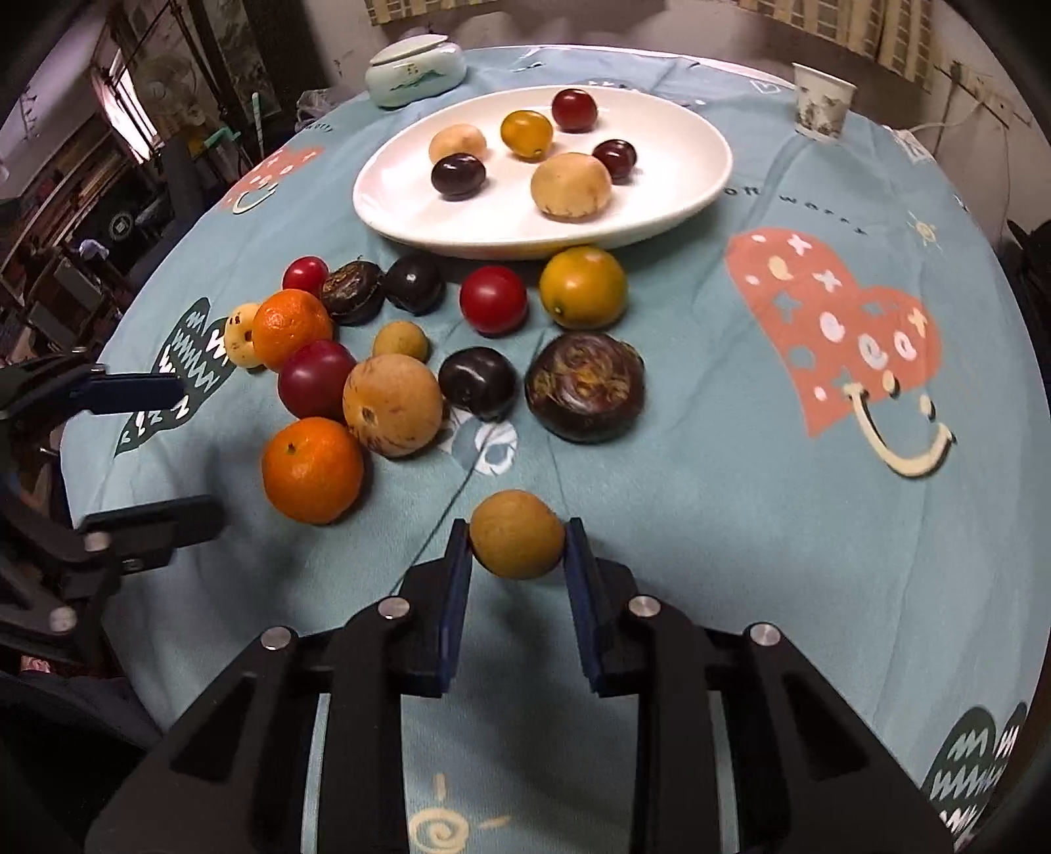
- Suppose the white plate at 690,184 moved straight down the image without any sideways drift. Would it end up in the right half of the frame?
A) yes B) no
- A
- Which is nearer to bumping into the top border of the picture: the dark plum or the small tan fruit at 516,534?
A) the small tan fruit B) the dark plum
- B
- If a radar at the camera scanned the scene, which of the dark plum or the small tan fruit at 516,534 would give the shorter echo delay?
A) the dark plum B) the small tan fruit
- B
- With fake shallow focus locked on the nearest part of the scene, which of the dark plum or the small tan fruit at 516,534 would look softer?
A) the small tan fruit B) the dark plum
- B
